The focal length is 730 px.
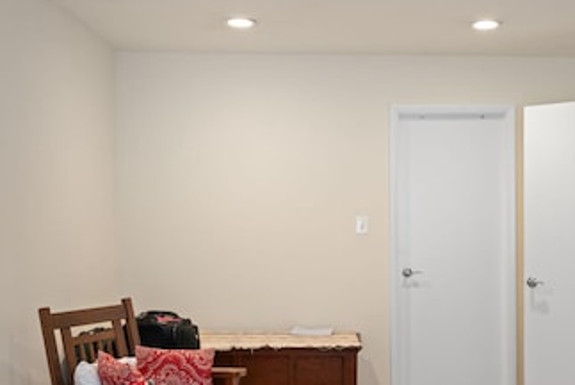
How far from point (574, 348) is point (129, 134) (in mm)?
3239

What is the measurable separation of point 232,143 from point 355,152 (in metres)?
0.84

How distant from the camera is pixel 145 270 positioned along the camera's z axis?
5.09 metres

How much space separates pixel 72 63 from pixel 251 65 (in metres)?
1.25

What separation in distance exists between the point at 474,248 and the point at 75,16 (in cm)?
296

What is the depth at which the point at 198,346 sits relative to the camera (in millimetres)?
4182

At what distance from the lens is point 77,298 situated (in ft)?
14.3

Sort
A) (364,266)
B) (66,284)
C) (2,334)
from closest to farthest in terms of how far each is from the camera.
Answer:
1. (2,334)
2. (66,284)
3. (364,266)

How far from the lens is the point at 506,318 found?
498cm

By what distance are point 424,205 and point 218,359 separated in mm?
1778

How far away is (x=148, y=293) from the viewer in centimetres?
508

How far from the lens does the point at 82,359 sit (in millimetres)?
3425

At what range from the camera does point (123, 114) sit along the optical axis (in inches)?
202

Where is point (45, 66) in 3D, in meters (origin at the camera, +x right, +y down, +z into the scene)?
(-1.23, -0.64, 3.93)

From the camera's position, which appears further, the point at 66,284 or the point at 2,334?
the point at 66,284

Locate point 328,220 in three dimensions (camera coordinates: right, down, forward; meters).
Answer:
(0.29, 0.19, 5.05)

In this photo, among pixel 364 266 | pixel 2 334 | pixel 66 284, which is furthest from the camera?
pixel 364 266

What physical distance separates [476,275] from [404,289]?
0.52 m

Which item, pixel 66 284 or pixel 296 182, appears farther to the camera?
pixel 296 182

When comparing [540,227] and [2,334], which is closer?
[2,334]

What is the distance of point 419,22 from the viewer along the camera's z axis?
420cm

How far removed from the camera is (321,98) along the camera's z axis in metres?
5.08

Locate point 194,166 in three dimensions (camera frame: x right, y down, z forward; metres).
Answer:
(-0.62, -0.17, 5.11)
